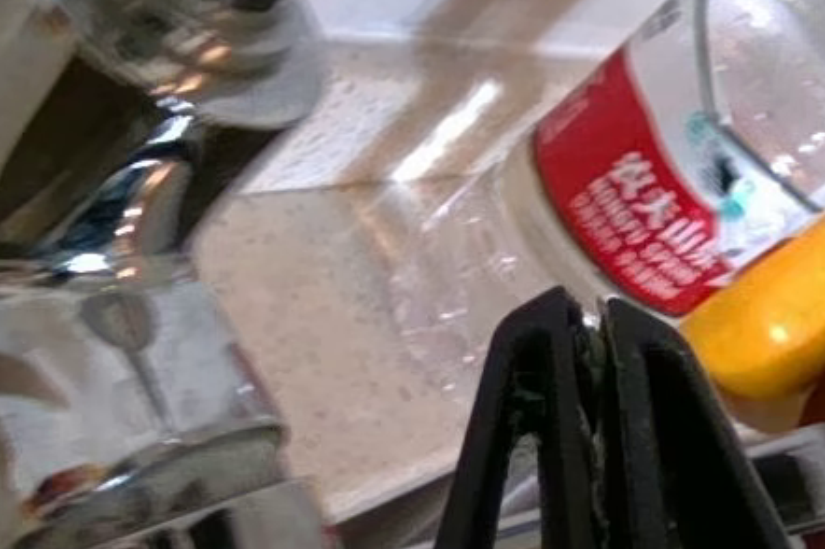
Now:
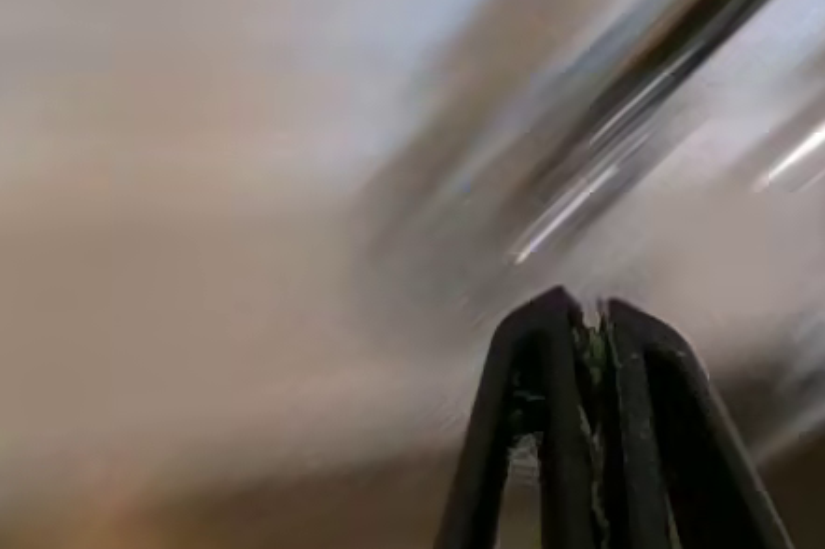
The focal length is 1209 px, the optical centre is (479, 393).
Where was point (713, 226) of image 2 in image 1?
[329, 277]
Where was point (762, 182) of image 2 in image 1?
[381, 211]
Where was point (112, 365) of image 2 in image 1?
out of view
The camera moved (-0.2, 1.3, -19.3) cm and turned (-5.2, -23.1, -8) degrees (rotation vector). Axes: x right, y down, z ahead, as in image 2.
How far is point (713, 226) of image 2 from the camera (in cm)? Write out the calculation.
Same point in image 1: (329, 277)
Lens distortion: small
Corrected for the turn = (329, 277) rotated by (5.2, 23.1, 8) degrees = (853, 172)
Shift in x = 853 - 713 = 140 px
Pixels from centre = 853 - 479 = 374 px
Depth = (focal length × move right - pixels from centre × move ahead) / shift = (1209 × (-0.2) - 374 × (-19.3)) / 140 = (-241.8 - (-7218.2)) / 140 = 6976.4 / 140 = 49.8 cm
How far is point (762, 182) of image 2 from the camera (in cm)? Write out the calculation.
Same point in image 1: (381, 211)
Lens distortion: small
Corrected for the turn = (381, 211) rotated by (5.2, 23.1, 8) degrees = (922, 105)
Shift in x = 922 - 762 = 160 px
Pixels from centre = 922 - 479 = 443 px
Depth = (focal length × move right - pixels from centre × move ahead) / shift = (1209 × (-0.2) - 443 × (-19.3)) / 160 = (-241.8 - (-8549.9)) / 160 = 8308.1 / 160 = 51.9 cm
